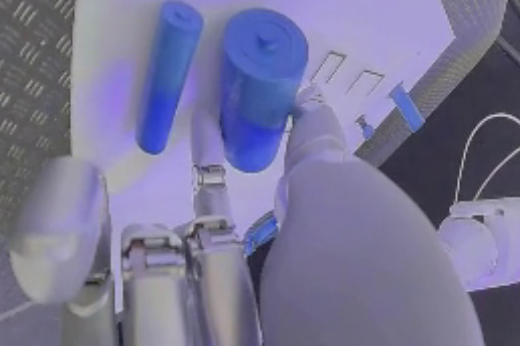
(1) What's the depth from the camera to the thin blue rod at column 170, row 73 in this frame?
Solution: 3.4 in from the camera.
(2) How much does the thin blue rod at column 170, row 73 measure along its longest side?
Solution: I make the thin blue rod at column 170, row 73 about 2.1 in.
